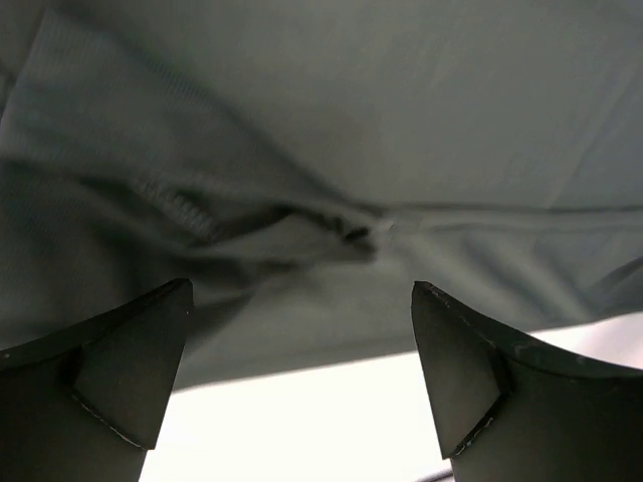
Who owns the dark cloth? Can't tell from the photo.
Work out how far the spot near column 300, row 216 is from the camera's viewpoint. Measure in centimeters. 18.1 centimetres.
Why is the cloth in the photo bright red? The cloth isn't bright red; it's a dark grey-green.
Is point column 62, row 245 at a shallower depth than point column 494, row 228? Yep.
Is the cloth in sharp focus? No, the cloth looks blurry.
From where this photo was taken, how far away is point column 636, row 247, in centimeters? 33.2 centimetres.
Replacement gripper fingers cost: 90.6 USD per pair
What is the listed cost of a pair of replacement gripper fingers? 90.6 USD
